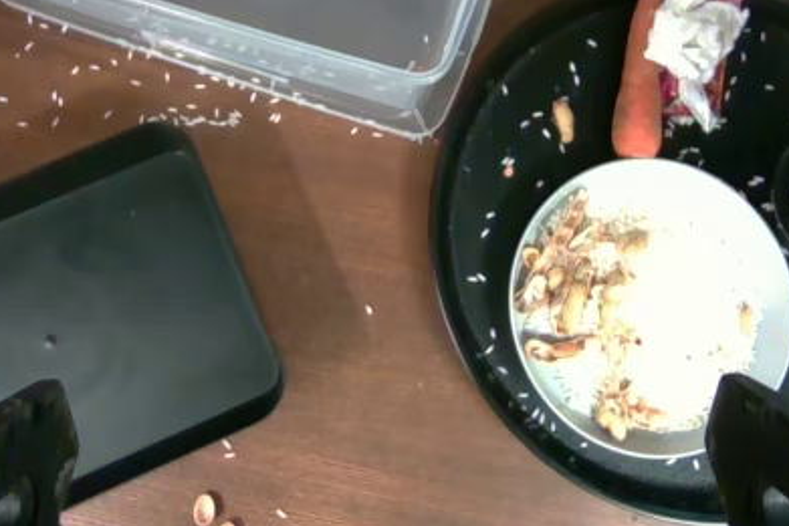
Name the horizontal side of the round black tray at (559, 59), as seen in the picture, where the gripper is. left
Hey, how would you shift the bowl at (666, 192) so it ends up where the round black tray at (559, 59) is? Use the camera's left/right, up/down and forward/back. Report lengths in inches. left 2.5 inches, up 3.6 inches, forward 0.9 inches
